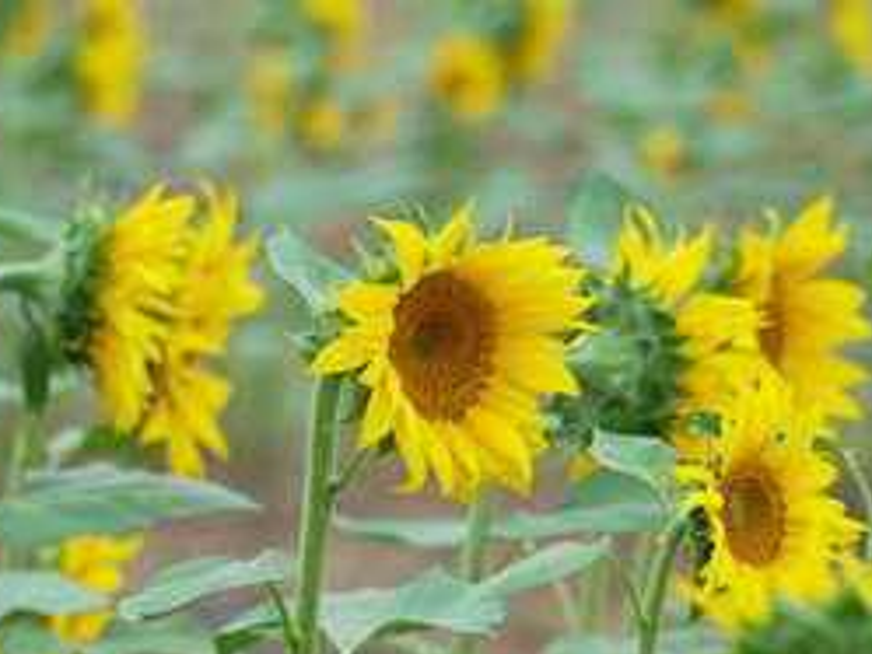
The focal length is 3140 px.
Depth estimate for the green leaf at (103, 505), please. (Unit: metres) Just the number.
1.903

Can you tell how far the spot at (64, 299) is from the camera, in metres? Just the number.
1.913

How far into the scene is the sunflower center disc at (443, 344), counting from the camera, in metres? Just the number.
1.765

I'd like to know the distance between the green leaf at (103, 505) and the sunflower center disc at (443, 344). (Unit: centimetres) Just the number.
26.7

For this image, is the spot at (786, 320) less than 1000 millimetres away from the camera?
no

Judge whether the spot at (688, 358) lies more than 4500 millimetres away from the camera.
no

